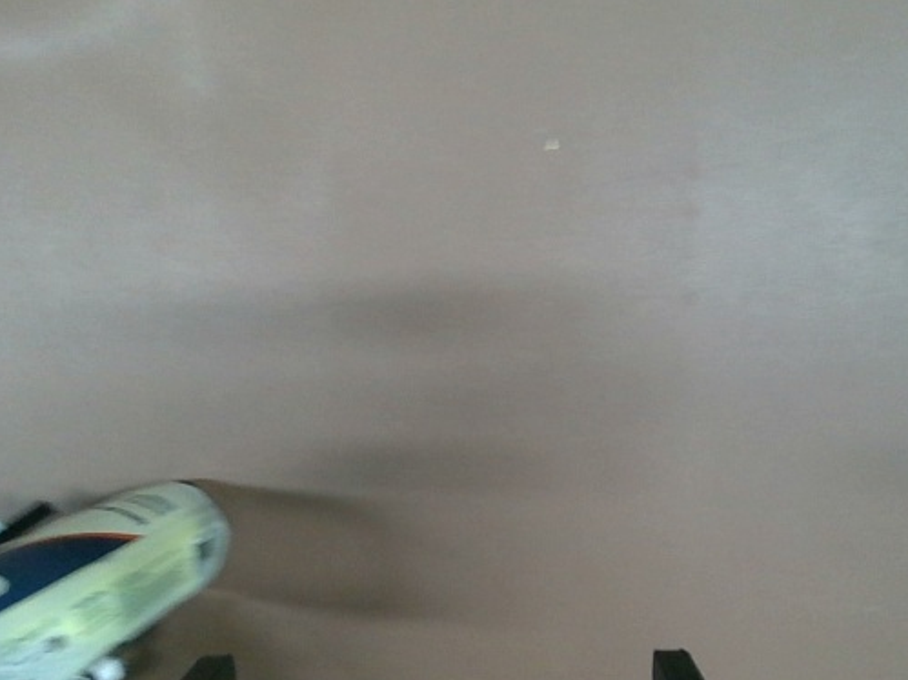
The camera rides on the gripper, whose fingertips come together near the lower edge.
(1) What's the distance between the gripper's fingertips and the can located at (70, 597)? Give it in cm. Round it. Number only.
Solution: 25
